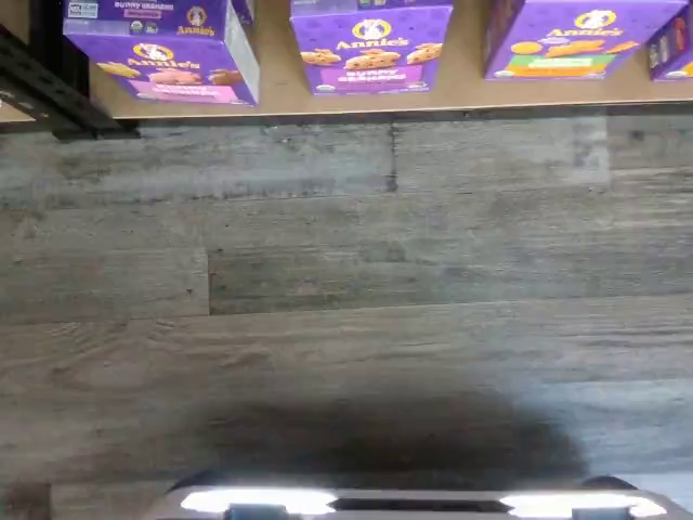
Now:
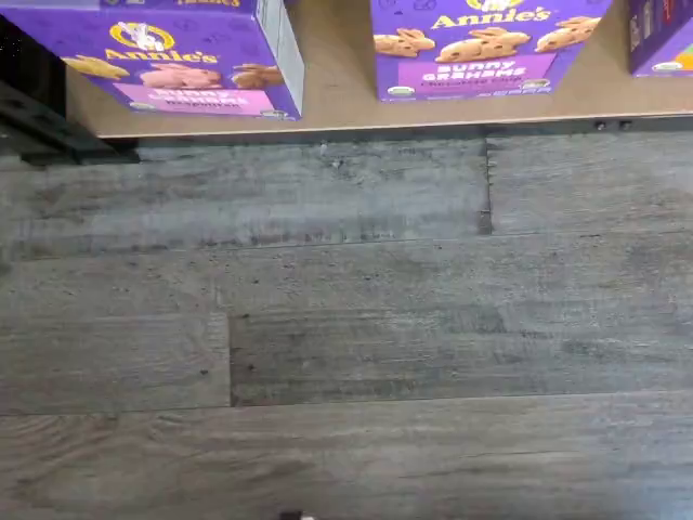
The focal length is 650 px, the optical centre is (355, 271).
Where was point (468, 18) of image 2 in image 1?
[357, 43]
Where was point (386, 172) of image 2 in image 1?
[321, 147]
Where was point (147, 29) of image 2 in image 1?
[157, 48]
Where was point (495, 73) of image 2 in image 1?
[386, 77]
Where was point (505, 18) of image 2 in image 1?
[380, 44]
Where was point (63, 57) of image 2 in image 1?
[98, 62]
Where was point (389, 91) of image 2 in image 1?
[317, 88]
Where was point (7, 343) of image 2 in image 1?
[42, 271]
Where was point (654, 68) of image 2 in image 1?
[496, 75]
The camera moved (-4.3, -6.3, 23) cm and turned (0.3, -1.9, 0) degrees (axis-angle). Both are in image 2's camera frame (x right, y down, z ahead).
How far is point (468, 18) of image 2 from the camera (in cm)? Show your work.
Match in image 1: (357, 43)
Lens distortion: small
Corrected for the turn = (357, 43) rotated by (-0.3, 1.9, 0) degrees = (379, 47)
Disparity in x = 379 − 468 = -89 px
Pixels from centre = 379 − 355 = 24 px
Depth = (focal length × move right − pixels from centre × move ahead) / disparity = (650 × (-4.3) − 24 × 23) / (-89) = (-2795 − 552) / (-89) = -3347 / (-89) = 37.6 cm
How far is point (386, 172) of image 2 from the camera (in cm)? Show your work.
Match in image 1: (321, 147)
Lens distortion: small
Corrected for the turn = (321, 147) rotated by (-0.3, 1.9, 0) degrees = (343, 151)
Disparity in x = 343 − 386 = -43 px
Pixels from centre = 343 − 355 = -12 px
Depth = (focal length × move right − pixels from centre × move ahead) / disparity = (650 × (-4.3) − (-12) × 23) / (-43) = (-2795 − (-276)) / (-43) = -2519 / (-43) = 58.6 cm
